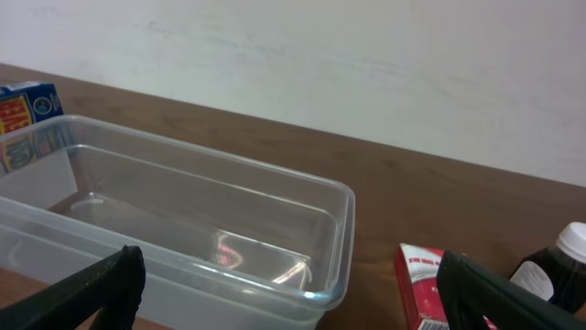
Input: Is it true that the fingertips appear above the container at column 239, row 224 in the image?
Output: No.
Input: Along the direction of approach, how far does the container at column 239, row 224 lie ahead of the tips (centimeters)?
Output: 21.1 centimeters along the approach axis.
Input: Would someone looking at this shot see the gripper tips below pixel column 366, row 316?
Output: No.
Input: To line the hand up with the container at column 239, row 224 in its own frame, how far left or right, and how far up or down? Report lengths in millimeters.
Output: It's 60 millimeters left and 134 millimeters down in the gripper's frame.
